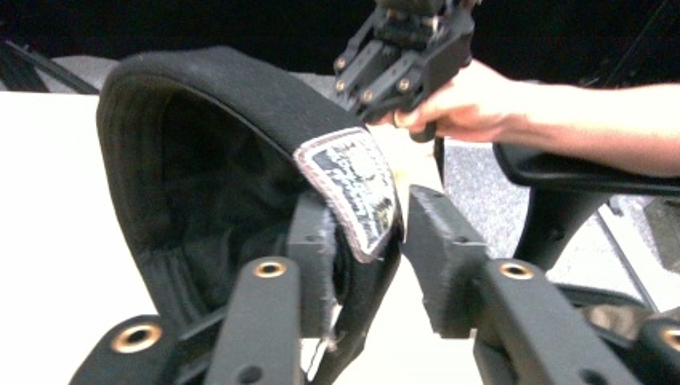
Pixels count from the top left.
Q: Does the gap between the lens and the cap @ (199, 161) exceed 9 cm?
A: yep
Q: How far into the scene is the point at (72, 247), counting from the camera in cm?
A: 27.4 cm
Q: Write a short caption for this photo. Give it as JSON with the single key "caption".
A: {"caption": "A gripper holds a black cap by its edge above a white table"}
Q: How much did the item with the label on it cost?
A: I can't tell its price from the photo.
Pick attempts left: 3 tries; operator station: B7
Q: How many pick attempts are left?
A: 3 tries
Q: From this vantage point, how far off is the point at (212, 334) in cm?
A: 6.7 cm
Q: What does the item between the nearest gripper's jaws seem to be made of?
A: It seems to be made of fabric.
